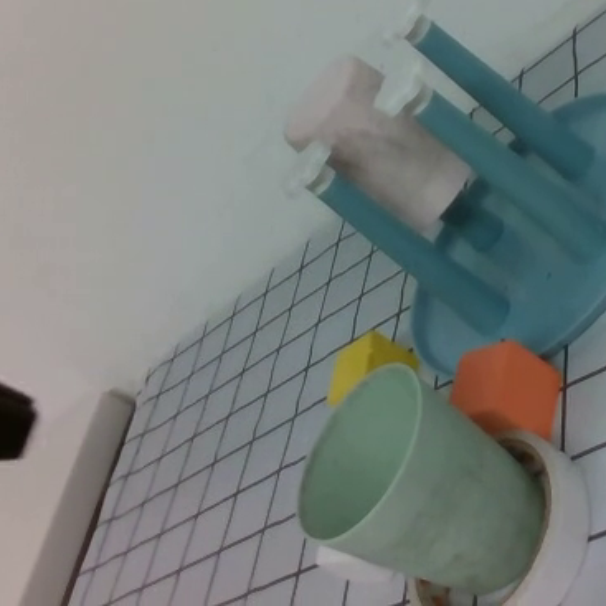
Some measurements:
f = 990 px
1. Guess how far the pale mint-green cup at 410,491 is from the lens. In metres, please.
Looks like 0.339 m.
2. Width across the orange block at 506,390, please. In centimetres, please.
Looks like 4.4 cm.
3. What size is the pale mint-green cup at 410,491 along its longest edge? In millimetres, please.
close to 92 mm
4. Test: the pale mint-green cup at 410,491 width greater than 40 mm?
yes
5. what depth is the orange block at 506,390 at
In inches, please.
15.9 in, roughly.
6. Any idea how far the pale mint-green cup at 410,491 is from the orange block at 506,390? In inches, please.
Roughly 3.1 in.
